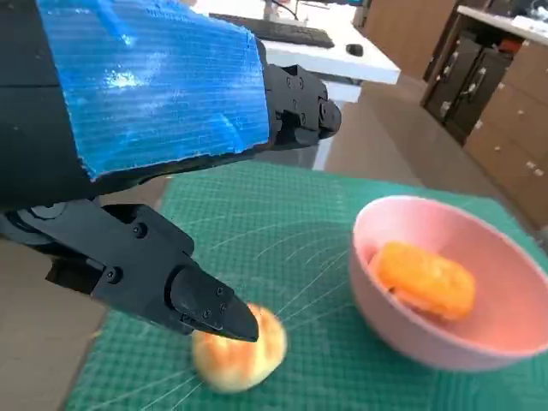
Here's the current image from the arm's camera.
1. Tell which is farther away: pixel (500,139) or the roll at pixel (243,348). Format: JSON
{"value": "pixel (500,139)"}
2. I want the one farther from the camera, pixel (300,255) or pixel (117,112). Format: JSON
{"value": "pixel (300,255)"}
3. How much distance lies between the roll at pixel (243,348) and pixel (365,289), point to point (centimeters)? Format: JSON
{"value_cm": 11.4}
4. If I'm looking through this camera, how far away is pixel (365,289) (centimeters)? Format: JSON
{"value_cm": 29.1}
